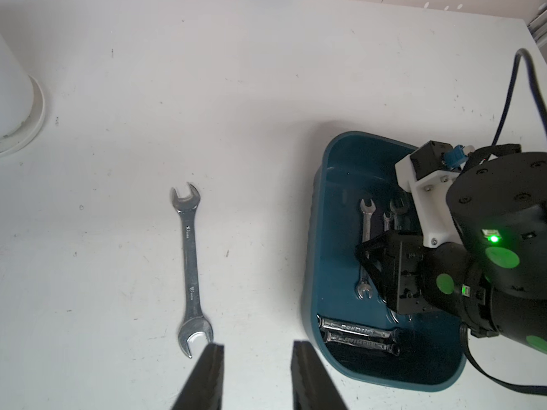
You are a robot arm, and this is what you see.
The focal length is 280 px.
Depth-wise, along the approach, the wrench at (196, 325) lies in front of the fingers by 14.1 centimeters.
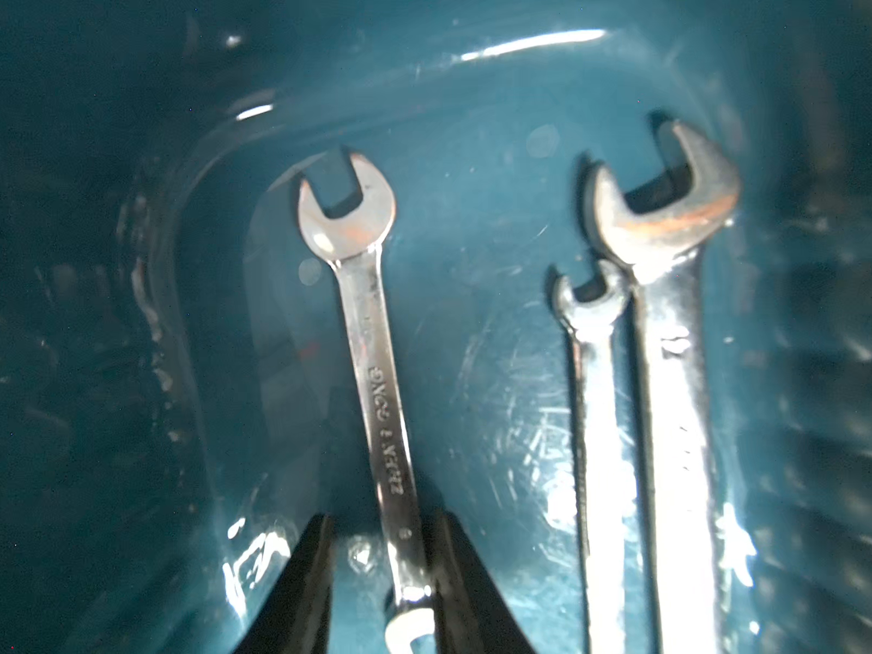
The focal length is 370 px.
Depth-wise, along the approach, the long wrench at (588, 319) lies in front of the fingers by 0.9 centimeters.
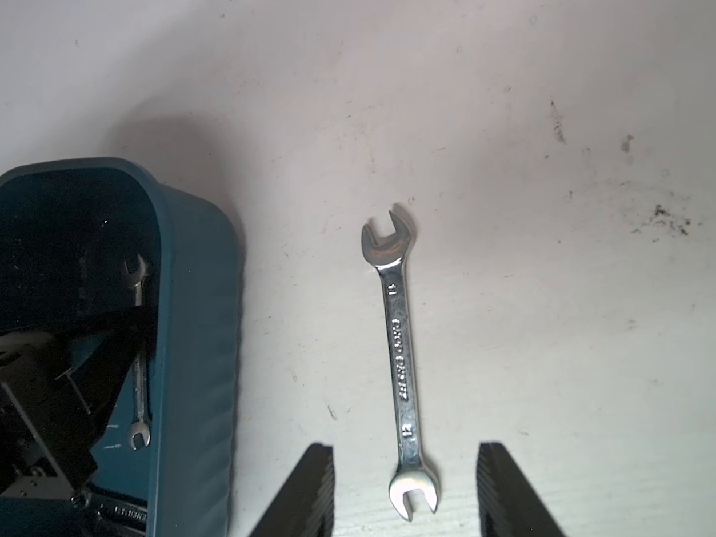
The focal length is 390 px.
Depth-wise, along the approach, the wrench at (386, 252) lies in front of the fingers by 12.7 centimeters.
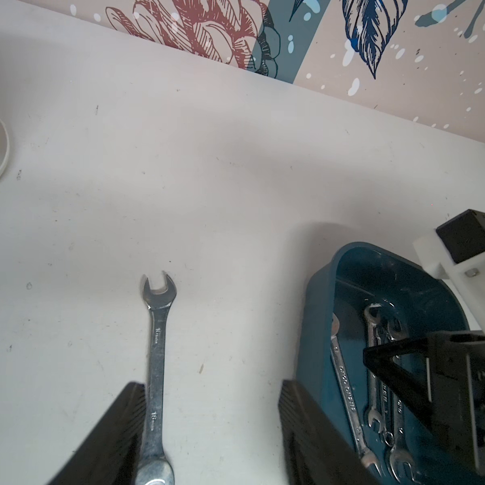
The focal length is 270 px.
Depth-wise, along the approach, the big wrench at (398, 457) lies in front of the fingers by 8.5 centimeters.
